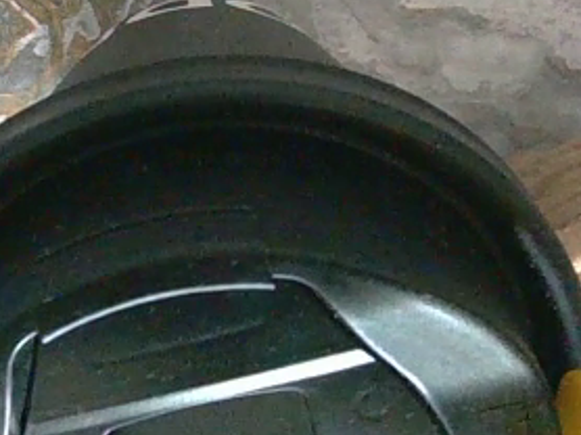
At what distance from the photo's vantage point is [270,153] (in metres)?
0.081

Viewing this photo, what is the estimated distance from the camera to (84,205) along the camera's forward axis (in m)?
0.078

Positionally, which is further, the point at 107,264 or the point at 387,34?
the point at 387,34

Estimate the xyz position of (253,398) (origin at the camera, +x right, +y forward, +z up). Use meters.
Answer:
(-0.004, 0.078, -0.016)

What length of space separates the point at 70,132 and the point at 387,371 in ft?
0.125

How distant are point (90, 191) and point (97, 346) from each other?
0.051 feet

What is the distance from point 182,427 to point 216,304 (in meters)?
0.013

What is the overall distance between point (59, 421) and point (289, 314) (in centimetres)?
2.3

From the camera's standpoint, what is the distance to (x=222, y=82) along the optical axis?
8.0 cm

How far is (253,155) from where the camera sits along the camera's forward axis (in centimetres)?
8.1

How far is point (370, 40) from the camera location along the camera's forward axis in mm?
194

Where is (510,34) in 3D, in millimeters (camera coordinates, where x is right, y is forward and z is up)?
(53, 197, 44)

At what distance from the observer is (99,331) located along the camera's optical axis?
72 mm

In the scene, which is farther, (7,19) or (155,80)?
(7,19)

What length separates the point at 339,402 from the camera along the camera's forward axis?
3.13 inches

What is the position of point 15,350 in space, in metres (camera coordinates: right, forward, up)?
(-0.024, 0.072, -0.012)

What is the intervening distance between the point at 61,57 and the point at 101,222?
0.401 feet

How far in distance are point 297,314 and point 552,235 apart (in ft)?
0.107

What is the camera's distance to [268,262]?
72 millimetres

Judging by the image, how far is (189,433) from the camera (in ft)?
0.258
